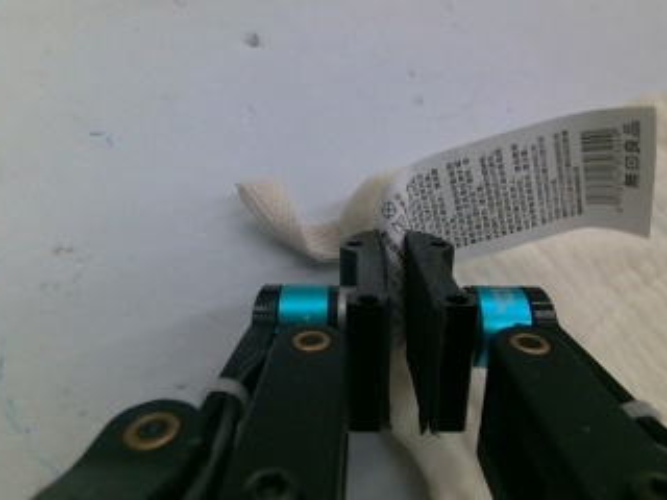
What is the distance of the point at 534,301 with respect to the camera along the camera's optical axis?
0.259 feet

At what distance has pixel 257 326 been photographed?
0.264 ft

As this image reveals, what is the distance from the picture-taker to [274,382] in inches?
2.37

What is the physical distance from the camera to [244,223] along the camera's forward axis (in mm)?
121

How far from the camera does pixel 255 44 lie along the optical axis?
0.152 metres

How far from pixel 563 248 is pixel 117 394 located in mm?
123

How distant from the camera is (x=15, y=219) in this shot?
0.113 meters

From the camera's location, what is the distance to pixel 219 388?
6.6cm

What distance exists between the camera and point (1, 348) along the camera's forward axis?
0.099 m

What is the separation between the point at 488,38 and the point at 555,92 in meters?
0.033

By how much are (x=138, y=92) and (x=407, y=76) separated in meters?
0.087

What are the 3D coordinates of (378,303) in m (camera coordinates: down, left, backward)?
(0.009, -0.007, -0.075)

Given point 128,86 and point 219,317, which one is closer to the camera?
point 219,317

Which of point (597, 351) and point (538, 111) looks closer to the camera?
point (597, 351)

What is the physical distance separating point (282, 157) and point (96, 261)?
0.184 ft

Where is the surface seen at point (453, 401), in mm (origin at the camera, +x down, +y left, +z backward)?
(26, -20, -76)

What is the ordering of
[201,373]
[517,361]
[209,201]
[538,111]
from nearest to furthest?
1. [517,361]
2. [201,373]
3. [209,201]
4. [538,111]
